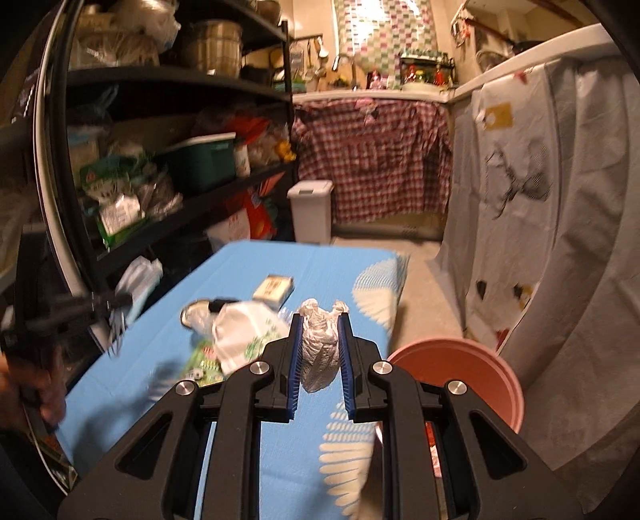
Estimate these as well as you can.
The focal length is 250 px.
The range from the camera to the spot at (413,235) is 54.0 inches.
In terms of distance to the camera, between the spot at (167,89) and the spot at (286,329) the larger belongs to the spot at (167,89).
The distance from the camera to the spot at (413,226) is 52.9 inches.
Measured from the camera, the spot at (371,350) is 3.5 inches away.
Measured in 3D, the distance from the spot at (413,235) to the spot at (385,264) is 36.5 inches.
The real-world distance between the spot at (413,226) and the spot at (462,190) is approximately 20.2 inches.
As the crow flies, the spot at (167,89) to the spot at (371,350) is 30.2 inches.
